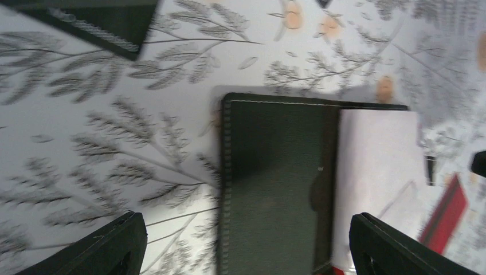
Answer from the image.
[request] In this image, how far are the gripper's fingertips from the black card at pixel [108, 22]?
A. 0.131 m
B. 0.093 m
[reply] B. 0.093 m
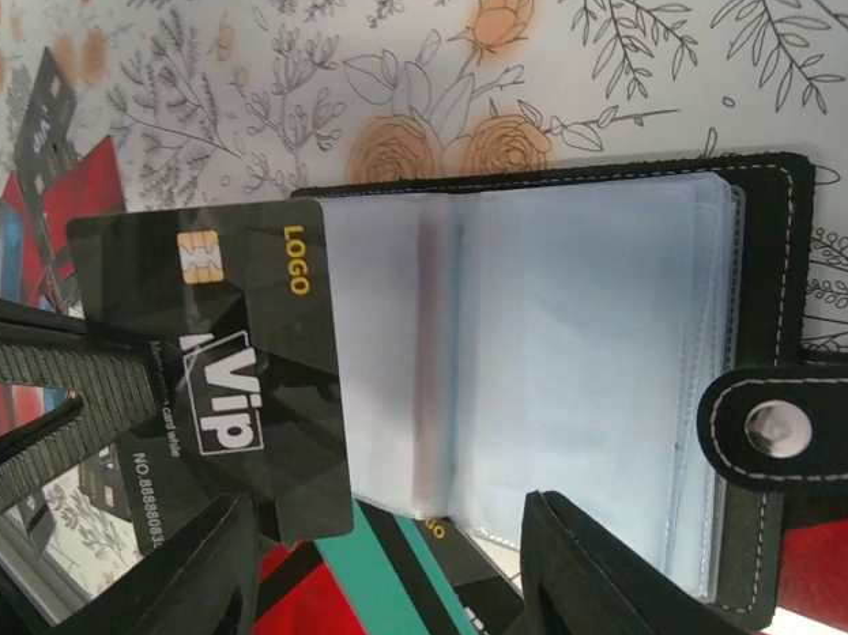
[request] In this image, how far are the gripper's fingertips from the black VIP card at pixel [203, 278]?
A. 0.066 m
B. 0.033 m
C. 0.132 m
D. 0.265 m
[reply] A. 0.066 m
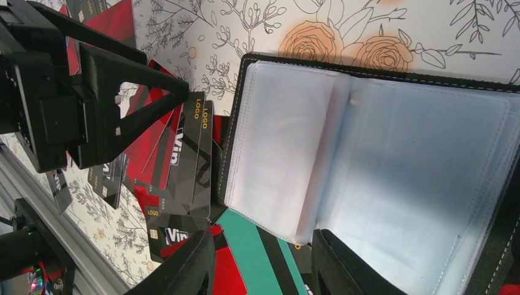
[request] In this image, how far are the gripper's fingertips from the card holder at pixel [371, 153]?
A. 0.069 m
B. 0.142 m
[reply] A. 0.069 m
